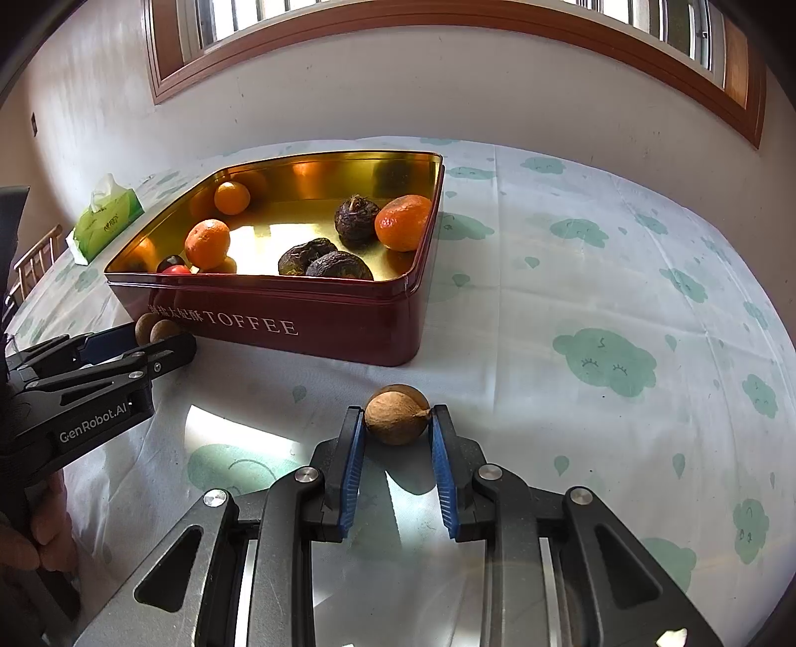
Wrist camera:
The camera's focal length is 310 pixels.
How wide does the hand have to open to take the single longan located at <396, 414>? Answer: 2.4 centimeters
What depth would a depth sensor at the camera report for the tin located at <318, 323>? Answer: 13.3 centimeters
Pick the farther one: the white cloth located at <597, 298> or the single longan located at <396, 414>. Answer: The white cloth
